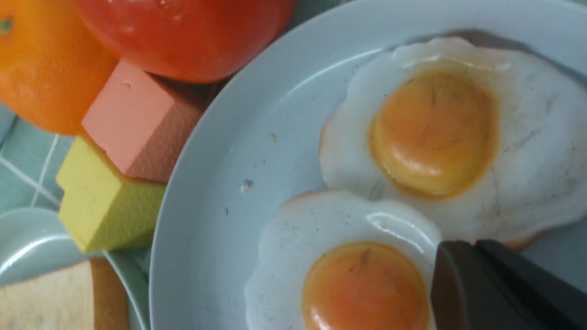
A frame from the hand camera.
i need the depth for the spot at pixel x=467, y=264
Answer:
Around 9.6 cm.
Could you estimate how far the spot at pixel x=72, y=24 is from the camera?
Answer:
It's about 16.3 cm away.
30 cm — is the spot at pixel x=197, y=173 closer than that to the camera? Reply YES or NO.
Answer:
YES.
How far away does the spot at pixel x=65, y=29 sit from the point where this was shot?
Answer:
Looks like 16.3 cm.
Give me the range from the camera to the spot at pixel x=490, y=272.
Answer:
9.3 cm from the camera.
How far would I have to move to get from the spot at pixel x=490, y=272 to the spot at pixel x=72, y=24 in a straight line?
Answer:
That's roughly 16.4 cm.
